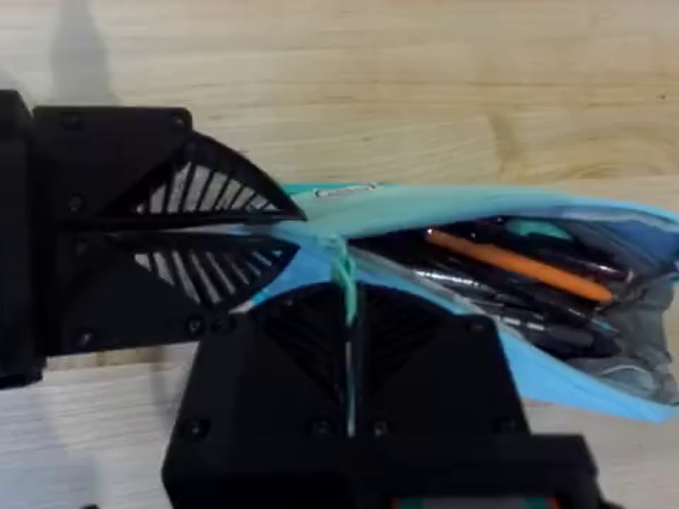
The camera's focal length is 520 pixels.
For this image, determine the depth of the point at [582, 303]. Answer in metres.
roughly 0.254m
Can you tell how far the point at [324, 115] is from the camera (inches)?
roughly 12.4in
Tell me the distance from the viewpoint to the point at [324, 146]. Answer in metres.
roughly 0.313m
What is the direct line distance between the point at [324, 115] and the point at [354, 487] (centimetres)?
roughly 24.8cm
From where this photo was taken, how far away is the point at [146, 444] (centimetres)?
roughly 29.7cm
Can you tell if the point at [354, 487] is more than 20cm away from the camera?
no
